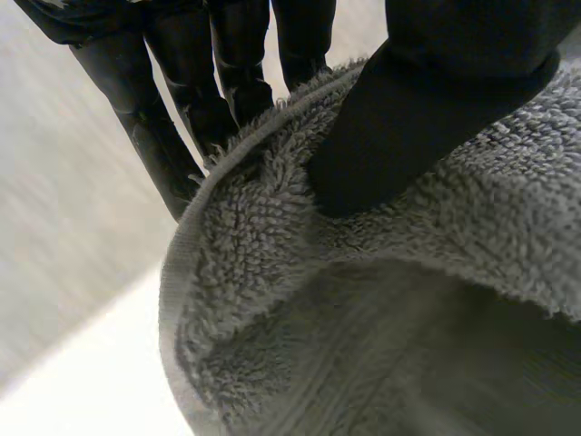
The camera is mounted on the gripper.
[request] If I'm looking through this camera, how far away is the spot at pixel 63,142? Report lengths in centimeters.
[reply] 56.1 cm.
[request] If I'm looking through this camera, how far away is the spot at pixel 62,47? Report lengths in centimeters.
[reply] 54.5 cm.
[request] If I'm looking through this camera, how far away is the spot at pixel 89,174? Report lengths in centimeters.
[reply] 58.5 cm.
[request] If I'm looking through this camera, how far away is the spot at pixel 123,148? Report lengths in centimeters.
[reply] 60.5 cm.
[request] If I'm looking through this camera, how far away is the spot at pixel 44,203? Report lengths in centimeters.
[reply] 55.8 cm.
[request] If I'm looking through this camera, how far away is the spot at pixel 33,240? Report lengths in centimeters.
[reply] 55.6 cm.
